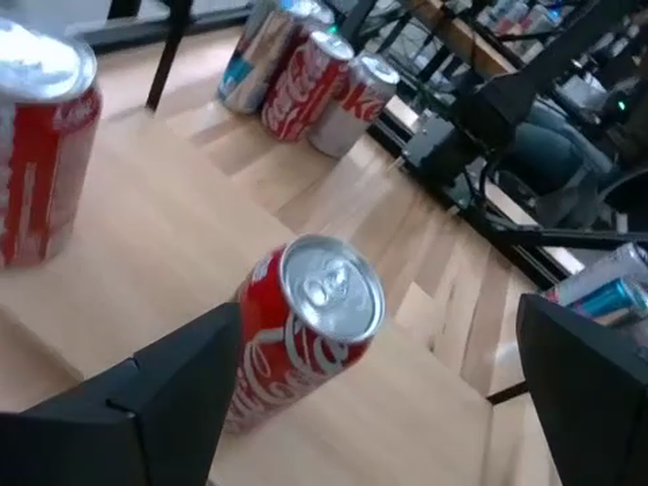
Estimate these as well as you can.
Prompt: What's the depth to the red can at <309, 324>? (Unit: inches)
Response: Close to 7 inches.

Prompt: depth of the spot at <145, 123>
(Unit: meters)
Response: Looks like 0.37 meters.

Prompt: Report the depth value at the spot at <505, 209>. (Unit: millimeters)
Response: Its depth is about 750 millimeters.

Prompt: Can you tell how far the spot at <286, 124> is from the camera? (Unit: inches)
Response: I'd estimate 20 inches.

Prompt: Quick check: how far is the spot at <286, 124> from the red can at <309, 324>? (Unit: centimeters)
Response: Looks like 39 centimeters.

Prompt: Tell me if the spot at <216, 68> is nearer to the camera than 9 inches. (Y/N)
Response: N

